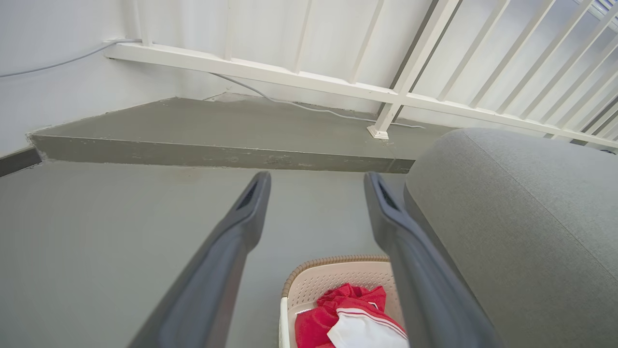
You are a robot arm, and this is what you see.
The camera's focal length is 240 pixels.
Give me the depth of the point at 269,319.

17.1 inches

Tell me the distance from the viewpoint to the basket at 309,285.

16.4 inches

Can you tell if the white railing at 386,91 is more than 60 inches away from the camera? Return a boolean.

false

